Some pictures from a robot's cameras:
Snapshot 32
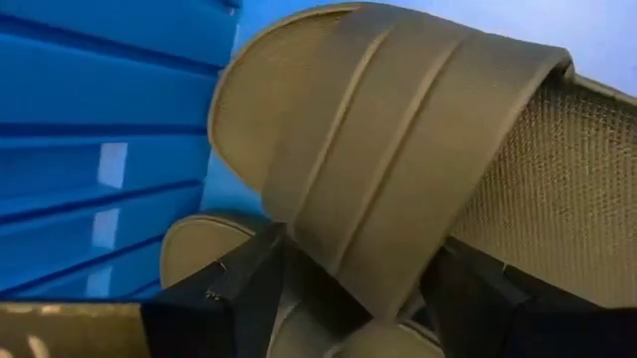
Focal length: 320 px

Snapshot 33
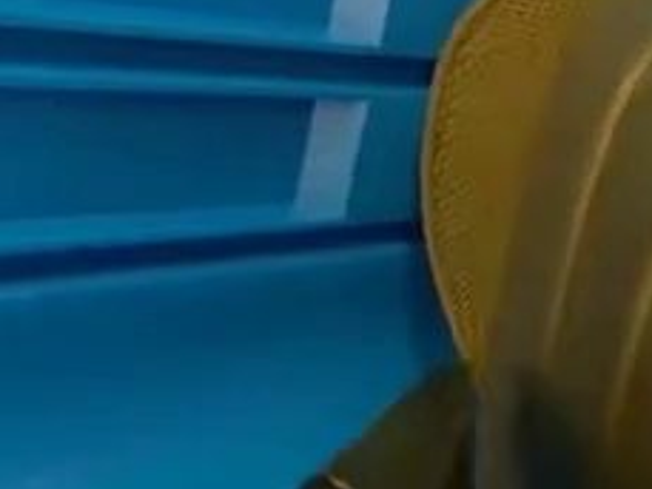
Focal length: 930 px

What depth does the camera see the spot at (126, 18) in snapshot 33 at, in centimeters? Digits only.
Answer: 11.8
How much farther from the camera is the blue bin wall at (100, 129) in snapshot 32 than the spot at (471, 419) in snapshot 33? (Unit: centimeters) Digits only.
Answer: 2.7
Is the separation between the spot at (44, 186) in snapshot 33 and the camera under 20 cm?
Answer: yes
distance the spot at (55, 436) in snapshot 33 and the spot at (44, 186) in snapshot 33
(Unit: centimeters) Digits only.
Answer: 3.6
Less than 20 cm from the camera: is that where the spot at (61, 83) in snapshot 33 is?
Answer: yes
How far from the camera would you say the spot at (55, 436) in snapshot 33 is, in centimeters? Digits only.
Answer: 13.5
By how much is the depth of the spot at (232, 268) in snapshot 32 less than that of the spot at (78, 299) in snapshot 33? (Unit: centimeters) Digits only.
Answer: 6.7
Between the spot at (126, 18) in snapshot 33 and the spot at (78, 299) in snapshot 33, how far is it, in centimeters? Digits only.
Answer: 4.2
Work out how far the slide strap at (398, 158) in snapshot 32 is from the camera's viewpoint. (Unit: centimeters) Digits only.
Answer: 9.0
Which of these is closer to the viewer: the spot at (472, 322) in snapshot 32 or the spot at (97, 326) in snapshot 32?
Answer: spot at (97, 326) in snapshot 32
